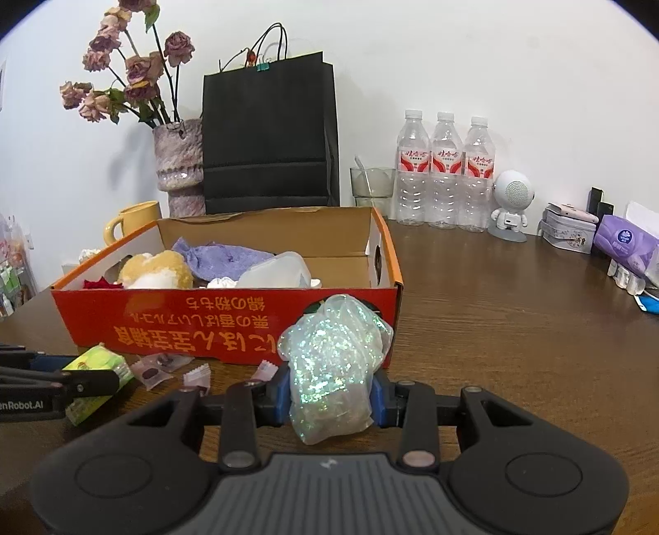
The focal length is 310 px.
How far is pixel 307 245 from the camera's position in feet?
1.355

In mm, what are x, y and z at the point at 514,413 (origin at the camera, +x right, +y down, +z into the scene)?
(51, 33, 70)

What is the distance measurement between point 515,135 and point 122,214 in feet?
2.665

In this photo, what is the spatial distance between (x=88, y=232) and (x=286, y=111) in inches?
35.26

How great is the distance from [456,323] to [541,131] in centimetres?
50.6

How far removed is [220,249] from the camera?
0.391m

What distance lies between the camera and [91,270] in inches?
10.81

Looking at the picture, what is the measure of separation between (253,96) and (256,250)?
30.5cm

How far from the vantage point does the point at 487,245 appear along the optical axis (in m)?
0.480

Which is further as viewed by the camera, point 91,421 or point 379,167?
point 379,167

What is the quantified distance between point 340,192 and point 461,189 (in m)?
0.246

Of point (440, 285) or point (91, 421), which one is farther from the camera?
point (440, 285)

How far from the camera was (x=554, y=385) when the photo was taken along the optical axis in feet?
0.634

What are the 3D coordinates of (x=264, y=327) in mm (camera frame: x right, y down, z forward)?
(-47, 23, 211)

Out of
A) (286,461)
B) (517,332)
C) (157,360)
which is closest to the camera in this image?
(286,461)

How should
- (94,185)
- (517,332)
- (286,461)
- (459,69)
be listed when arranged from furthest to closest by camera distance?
1. (94,185)
2. (459,69)
3. (517,332)
4. (286,461)

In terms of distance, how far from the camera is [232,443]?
6.0 centimetres

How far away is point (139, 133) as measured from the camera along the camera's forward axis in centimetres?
63.8

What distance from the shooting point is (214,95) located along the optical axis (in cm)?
46.7

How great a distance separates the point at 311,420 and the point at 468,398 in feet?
0.202

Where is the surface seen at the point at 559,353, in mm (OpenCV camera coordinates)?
(215, 54, 226)

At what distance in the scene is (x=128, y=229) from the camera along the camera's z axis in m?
0.516
